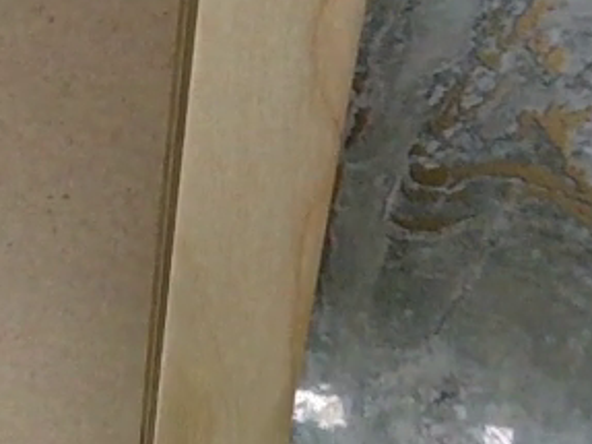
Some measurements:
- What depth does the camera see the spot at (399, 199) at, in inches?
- 3.8 in
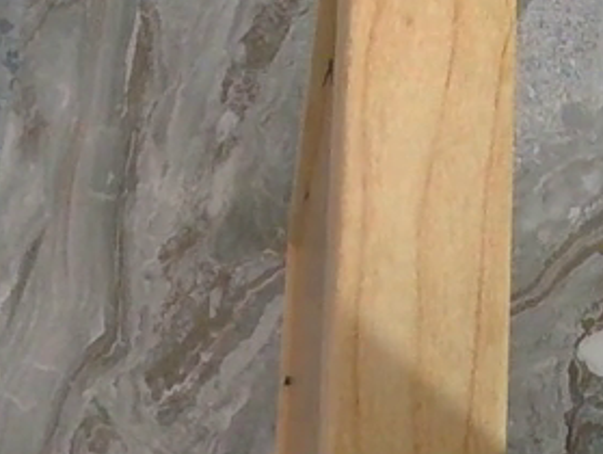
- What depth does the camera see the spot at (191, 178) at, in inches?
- 18.6 in
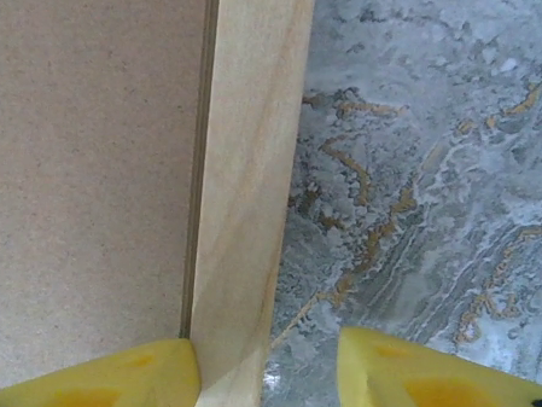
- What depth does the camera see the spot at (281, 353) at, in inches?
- 4.3 in
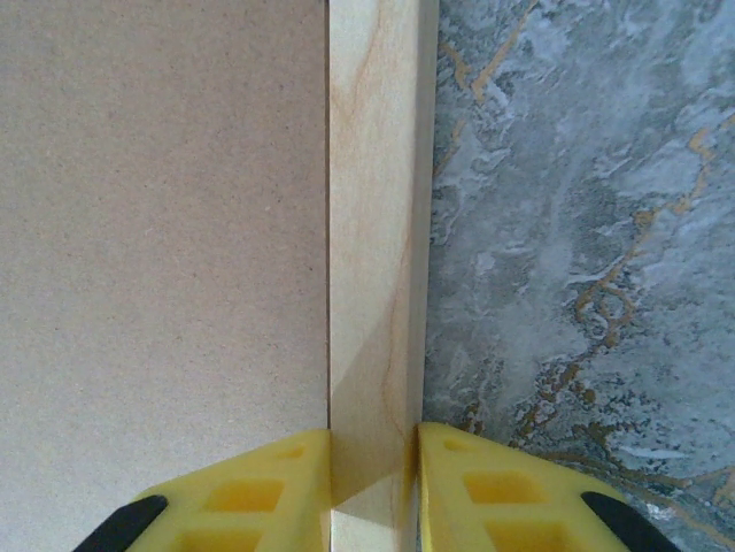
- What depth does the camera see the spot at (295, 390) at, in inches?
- 4.2 in
